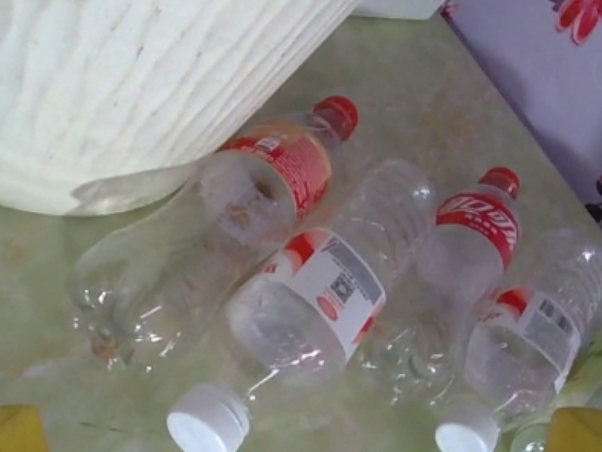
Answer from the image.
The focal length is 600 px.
the spot at (203, 168) behind the spot at (87, 434) (depth) - 6.5 centimeters
the spot at (155, 165) camera range - 28.2 centimeters
Distance (the spot at (203, 168), the spot at (549, 249)) - 28.2 centimeters
the spot at (387, 80) or the spot at (549, 249) farther away - The spot at (387, 80)
the spot at (381, 142) distance from viewpoint - 49.4 centimeters
range the spot at (87, 434) to the spot at (155, 165) - 12.3 centimeters
the spot at (453, 406) range from camera - 34.4 centimeters
